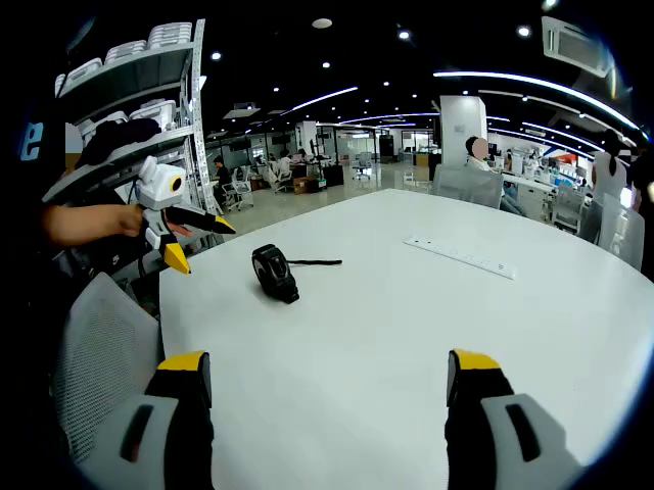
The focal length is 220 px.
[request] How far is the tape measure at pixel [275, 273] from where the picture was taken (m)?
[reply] The range from the camera to the tape measure at pixel [275, 273] is 0.36 m.
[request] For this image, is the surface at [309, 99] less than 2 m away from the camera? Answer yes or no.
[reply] no
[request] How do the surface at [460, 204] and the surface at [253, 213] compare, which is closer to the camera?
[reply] Of the two, the surface at [460, 204] and the surface at [253, 213], the one nearest the camera is the surface at [460, 204].
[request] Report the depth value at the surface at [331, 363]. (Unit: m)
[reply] From where the picture was taken, the surface at [331, 363] is about 0.25 m away.
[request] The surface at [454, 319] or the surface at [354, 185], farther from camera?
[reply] Checking the surface at [454, 319] against the surface at [354, 185], the farther from the camera turns out to be the surface at [354, 185].
